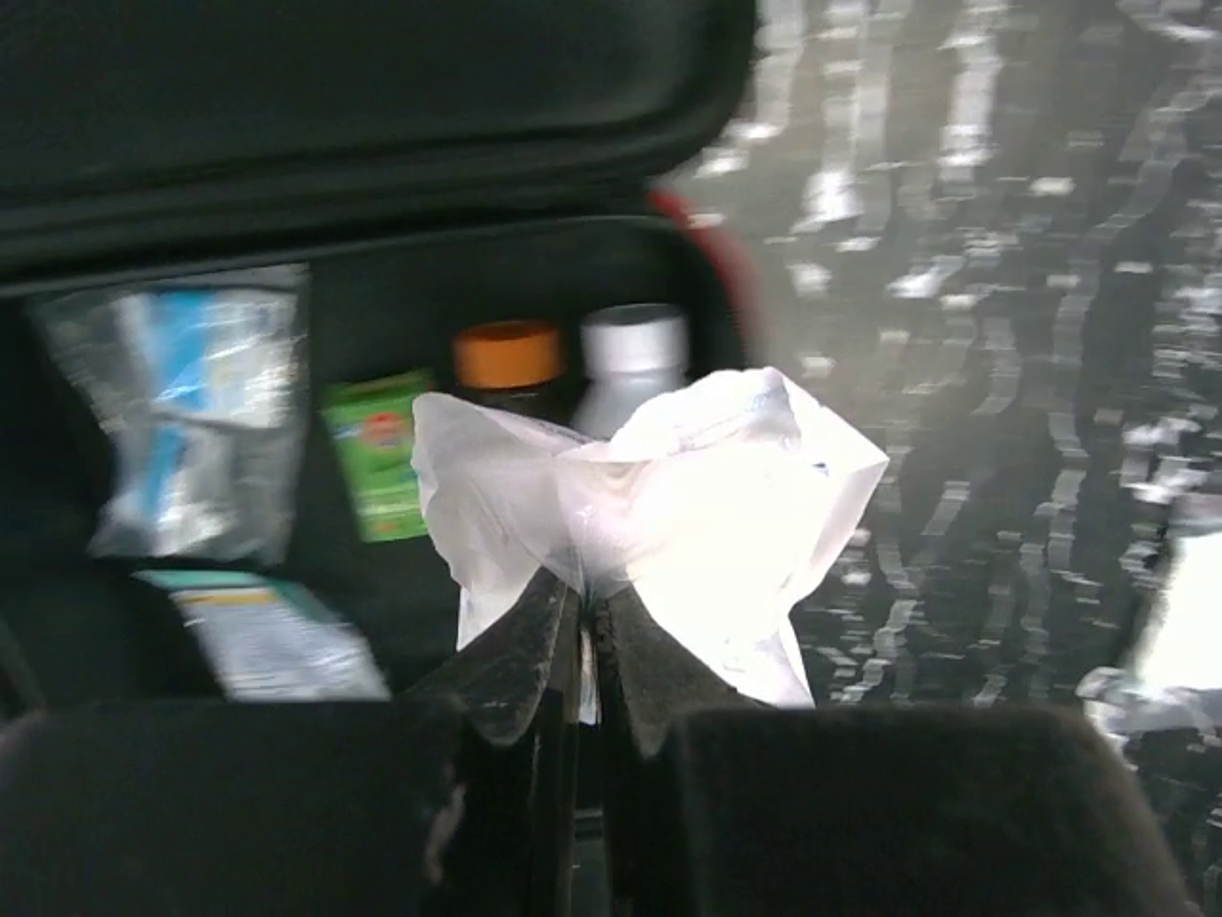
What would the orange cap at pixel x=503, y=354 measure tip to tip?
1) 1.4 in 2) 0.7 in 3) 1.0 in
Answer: 1) 1.4 in
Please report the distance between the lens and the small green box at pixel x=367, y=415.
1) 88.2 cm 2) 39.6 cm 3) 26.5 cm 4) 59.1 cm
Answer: 3) 26.5 cm
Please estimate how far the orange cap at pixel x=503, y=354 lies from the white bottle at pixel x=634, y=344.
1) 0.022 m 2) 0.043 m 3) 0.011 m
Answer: 2) 0.043 m
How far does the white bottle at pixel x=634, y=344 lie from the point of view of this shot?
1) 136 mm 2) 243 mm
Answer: 2) 243 mm
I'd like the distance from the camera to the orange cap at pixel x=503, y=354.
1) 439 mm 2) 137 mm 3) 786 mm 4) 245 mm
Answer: 4) 245 mm
